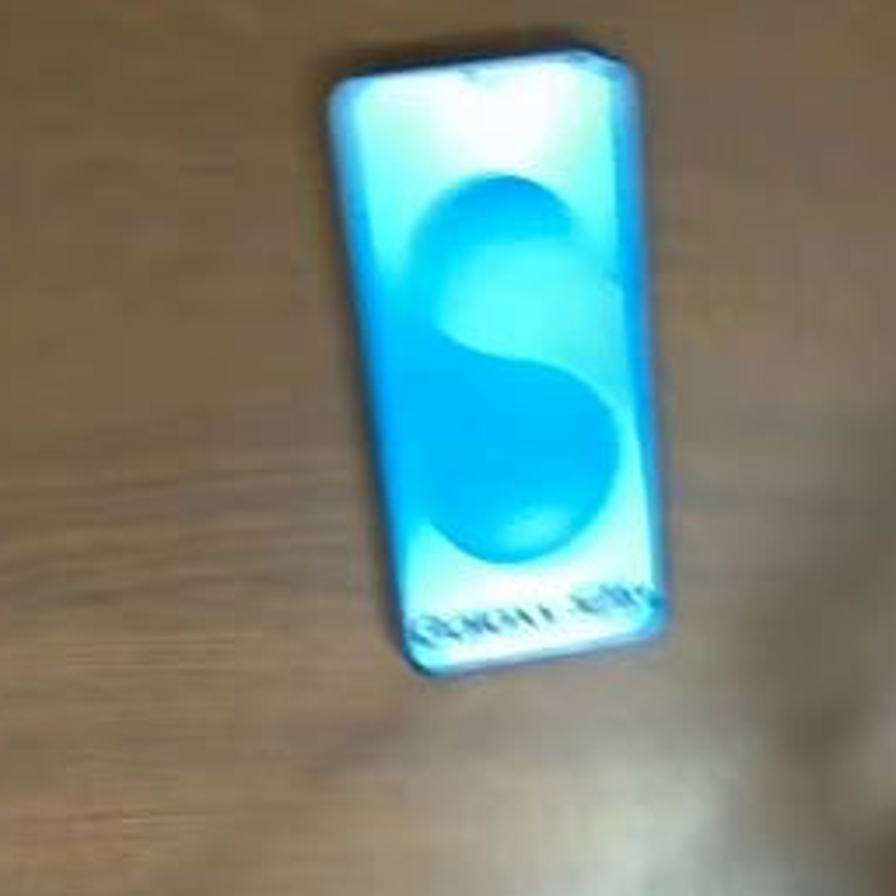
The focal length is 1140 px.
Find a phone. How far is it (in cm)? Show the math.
Pixel: (491, 141)
Endpoints: (477, 62), (551, 652)
Span in pixels = √((551 − 477)² + (652 − 62)²) = 595 px
Physical span ≈ 16.0 cm
Distance = focal length × physical span ÷ span in pixels = 1140 × 16.0 ÷ 595 = 30.7 cm
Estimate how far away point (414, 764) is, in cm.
33.0
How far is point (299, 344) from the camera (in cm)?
29.8
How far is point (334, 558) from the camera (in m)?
0.312
